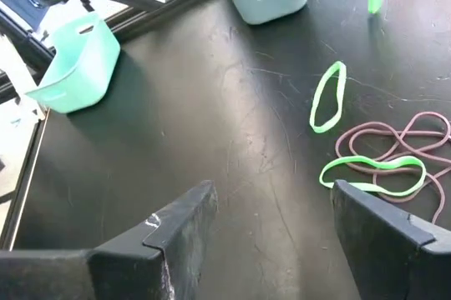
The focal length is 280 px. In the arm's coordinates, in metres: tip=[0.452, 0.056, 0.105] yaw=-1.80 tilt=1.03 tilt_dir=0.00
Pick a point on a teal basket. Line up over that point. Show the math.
Teal basket: at (71, 90)
Where the gripper would land: (322, 260)
Gap right in the image ≈ -0.284 m
Gap up in the image ≈ 0.224 m
Image right, in the arm's axes = (cos(yaw), sin(yaw)) = (cos(-1.80), sin(-1.80)) = (-0.227, -0.974)
Image up, in the arm's axes = (-sin(yaw), cos(yaw)) = (0.974, -0.227)
Move = gap right × image right + gap up × image up = -0.284 × (-0.227, -0.974) + 0.224 × (0.974, -0.227) = (0.283, 0.226) m
Goal = tip + move = (0.452, 0.056) + (0.283, 0.226) = (0.735, 0.282) m
Distance to move = √(0.283² + 0.226²) = 0.362 m
Already lined up (within 0.02 m)? 0.362 ≥ 0.02, so no
